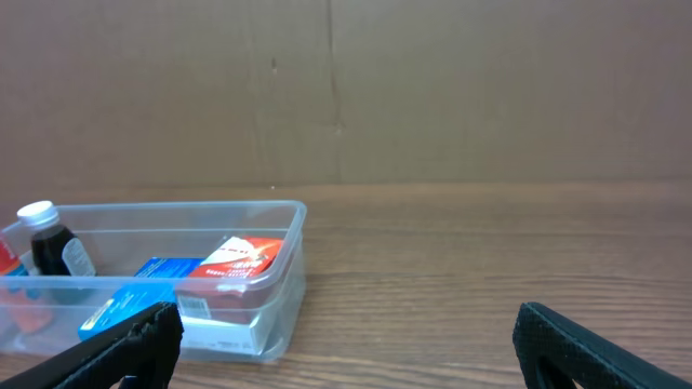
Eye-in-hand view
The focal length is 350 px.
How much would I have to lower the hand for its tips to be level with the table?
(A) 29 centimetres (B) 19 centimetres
B
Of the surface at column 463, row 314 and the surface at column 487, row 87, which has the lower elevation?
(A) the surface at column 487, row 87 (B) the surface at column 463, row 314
B
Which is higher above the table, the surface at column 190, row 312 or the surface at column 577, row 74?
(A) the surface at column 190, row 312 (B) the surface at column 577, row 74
B
